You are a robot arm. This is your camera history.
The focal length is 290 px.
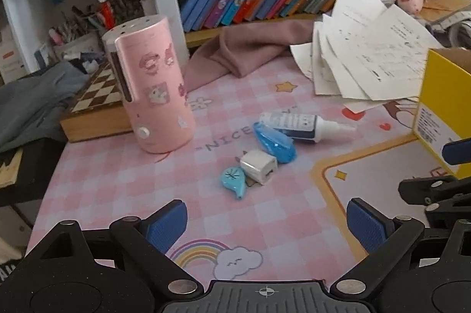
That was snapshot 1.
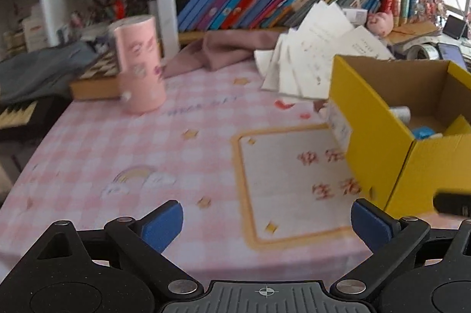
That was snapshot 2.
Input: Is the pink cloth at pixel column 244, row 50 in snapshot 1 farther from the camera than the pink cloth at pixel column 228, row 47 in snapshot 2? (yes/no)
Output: no
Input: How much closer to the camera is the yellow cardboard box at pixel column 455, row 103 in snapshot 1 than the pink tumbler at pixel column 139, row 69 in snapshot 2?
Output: 18 cm
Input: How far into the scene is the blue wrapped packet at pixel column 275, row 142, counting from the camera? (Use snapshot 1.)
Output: 31 cm
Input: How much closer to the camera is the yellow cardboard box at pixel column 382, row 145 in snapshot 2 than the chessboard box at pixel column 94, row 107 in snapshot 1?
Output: 9 cm
